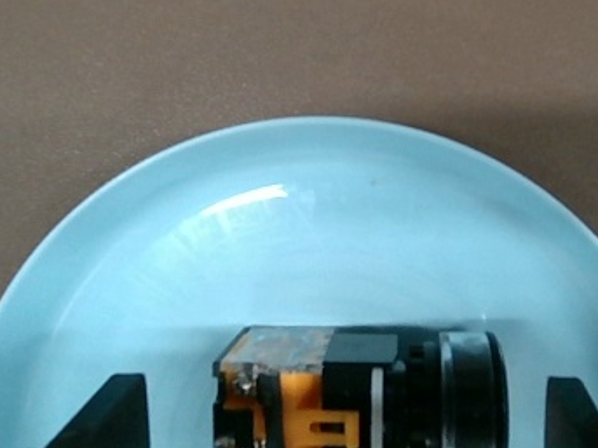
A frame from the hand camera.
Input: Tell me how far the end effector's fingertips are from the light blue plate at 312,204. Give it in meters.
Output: Around 0.053 meters
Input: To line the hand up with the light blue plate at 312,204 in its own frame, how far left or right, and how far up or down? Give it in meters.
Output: 0.009 meters left, 0.049 meters up
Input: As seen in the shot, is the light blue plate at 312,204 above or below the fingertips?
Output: Above
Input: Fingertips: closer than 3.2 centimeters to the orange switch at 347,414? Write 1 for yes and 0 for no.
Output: 1
